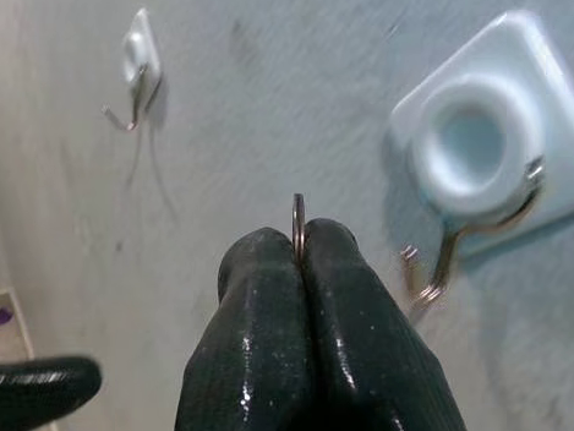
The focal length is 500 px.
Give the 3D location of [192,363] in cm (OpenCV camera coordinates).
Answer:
(-1.2, 1.9, 6.4)

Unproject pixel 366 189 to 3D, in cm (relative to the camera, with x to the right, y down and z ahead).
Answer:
(2.6, -0.9, 16.5)

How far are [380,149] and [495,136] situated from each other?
45 mm

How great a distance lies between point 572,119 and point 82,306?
603 millimetres

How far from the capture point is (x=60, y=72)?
1.648 ft

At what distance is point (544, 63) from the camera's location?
0.358ft

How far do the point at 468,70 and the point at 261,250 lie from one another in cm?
7.2

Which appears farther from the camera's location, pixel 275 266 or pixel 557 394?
pixel 557 394

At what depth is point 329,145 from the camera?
6.97 inches

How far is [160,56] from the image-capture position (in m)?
0.292

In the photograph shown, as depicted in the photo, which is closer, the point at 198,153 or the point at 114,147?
the point at 198,153

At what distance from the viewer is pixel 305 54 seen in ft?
0.591

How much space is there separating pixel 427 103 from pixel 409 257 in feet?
0.159

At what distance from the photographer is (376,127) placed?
6.17 inches

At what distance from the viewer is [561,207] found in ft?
0.360

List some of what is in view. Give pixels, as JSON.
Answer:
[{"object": "key ring", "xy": [299, 221]}]

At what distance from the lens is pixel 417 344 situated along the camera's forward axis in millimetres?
66

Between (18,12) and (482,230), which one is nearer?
(482,230)
